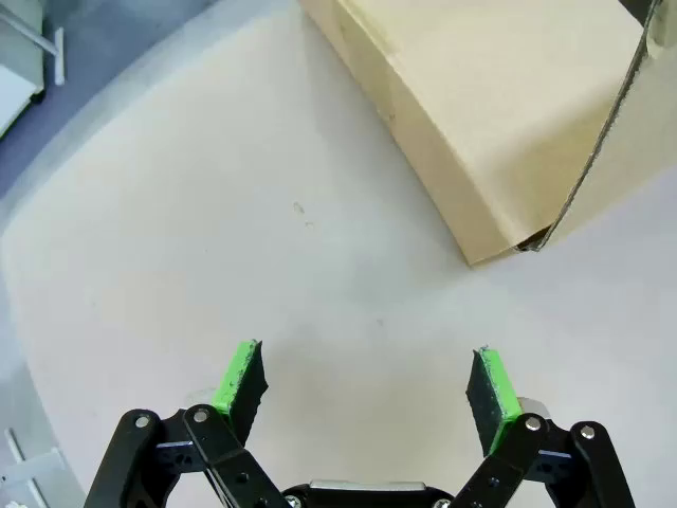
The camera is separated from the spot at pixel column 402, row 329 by 23.8 centimeters.
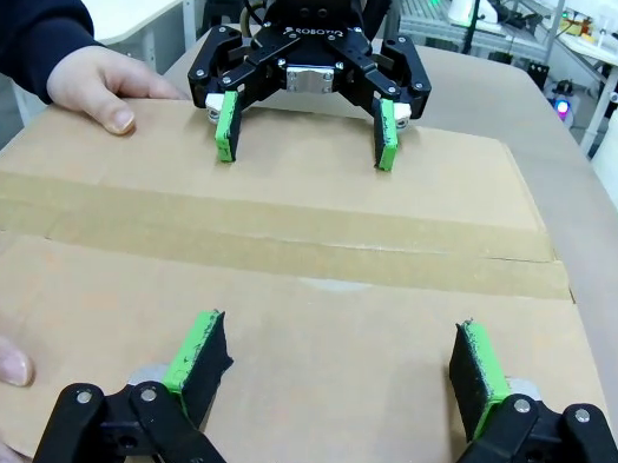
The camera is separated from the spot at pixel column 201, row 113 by 27.8 centimeters.
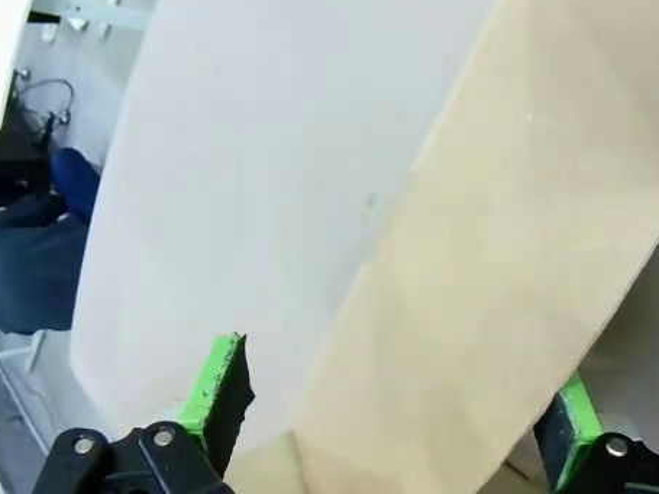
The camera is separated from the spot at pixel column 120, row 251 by 53.9 centimeters.
